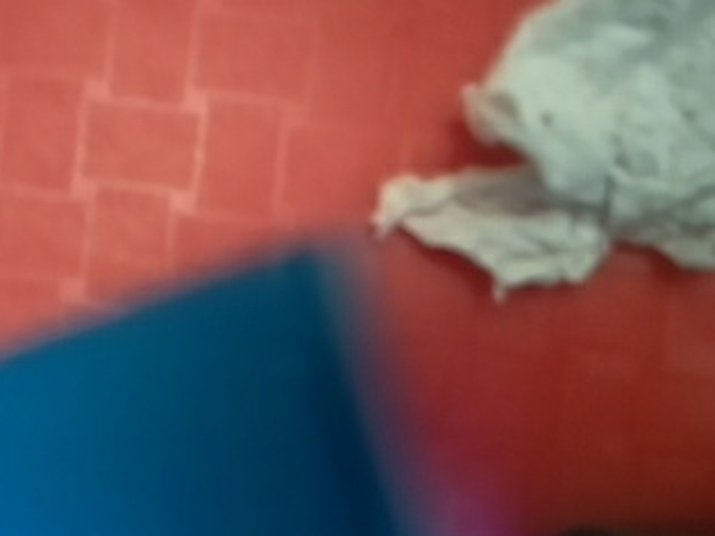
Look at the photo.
The surface at (x=523, y=257) lies at roughly 6.3 cm from the camera.
From the lens, the surface at (x=627, y=289) is about 6.6 cm away.
The camera's distance to the surface at (x=130, y=280) comes out to 6.0 cm.
The surface at (x=55, y=10) has a depth from the camera of 6.1 cm.
Looking through the camera, the surface at (x=207, y=119) is about 6.2 cm away.
The straight-line distance between the surface at (x=459, y=439) and the surface at (x=130, y=280) is 3.0 cm.
